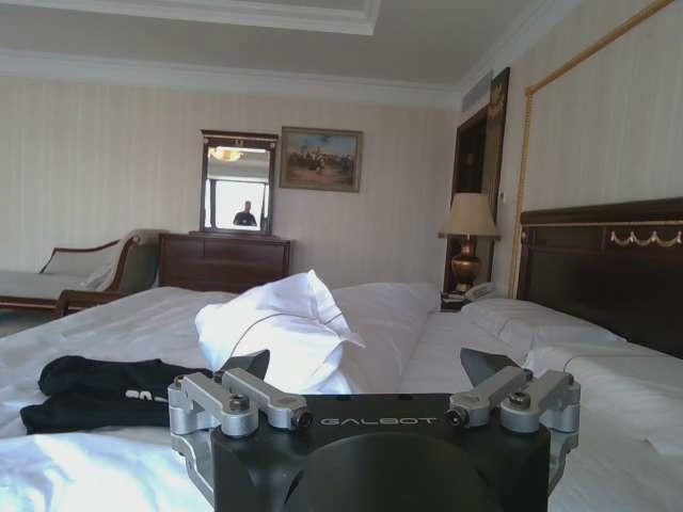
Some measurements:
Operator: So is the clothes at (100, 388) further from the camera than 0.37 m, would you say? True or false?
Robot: true
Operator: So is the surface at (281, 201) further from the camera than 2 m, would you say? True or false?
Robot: true
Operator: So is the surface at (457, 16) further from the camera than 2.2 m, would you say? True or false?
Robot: true
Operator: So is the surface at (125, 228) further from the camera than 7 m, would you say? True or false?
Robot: false
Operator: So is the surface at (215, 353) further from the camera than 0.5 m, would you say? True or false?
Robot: true
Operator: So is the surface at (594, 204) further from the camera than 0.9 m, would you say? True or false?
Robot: true
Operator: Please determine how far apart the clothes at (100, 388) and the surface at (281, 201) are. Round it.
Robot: 3.4 m
